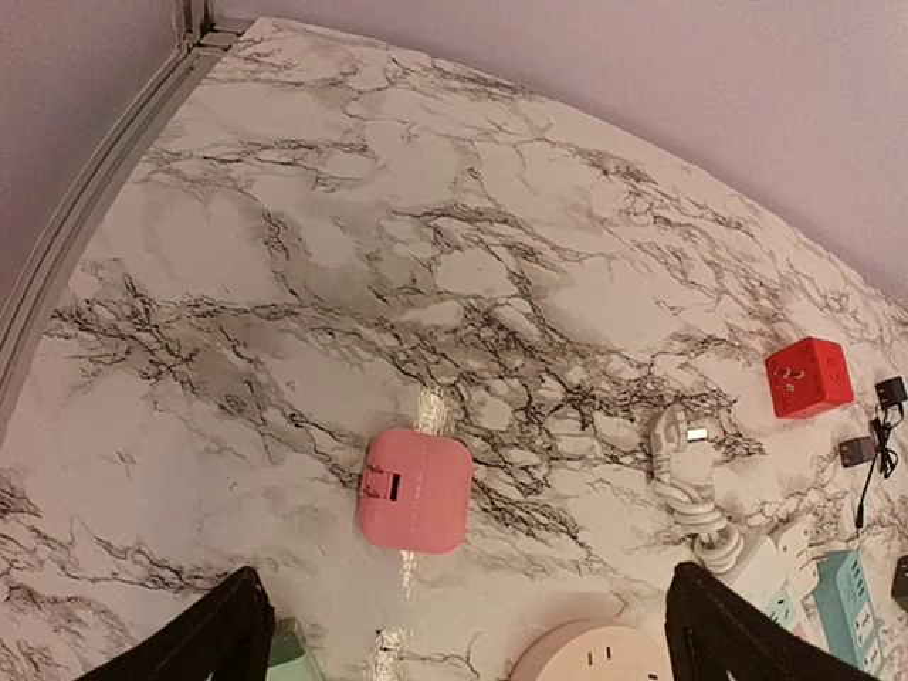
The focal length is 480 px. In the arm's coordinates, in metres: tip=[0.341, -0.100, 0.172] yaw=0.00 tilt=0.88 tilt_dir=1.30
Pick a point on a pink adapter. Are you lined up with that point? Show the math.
Pink adapter: at (414, 493)
Spot straight below the gripper: (376, 565)
Error right in the picture ≈ 0.018 m
Error up in the picture ≈ 0.040 m
Picture right, in the arm's axes = (cos(yaw), sin(yaw)) = (cos(0.00), sin(0.00)) = (1.000, 0.000)
Picture up, in the arm's axes = (-sin(yaw), cos(yaw)) = (0.000, 1.000)
Move = error right * picture right + error up * picture up = 0.018 * (1.000, 0.000) + 0.040 * (0.000, 1.000) = (0.018, 0.040) m
New position = tip + move = (0.341, -0.100) + (0.018, 0.040) = (0.359, -0.060) m
Distance to move = sqrt(0.018^2 + 0.040^2) = 0.044 m
Lined up (within 0.02 m)? 0.044 >= 0.02, so no
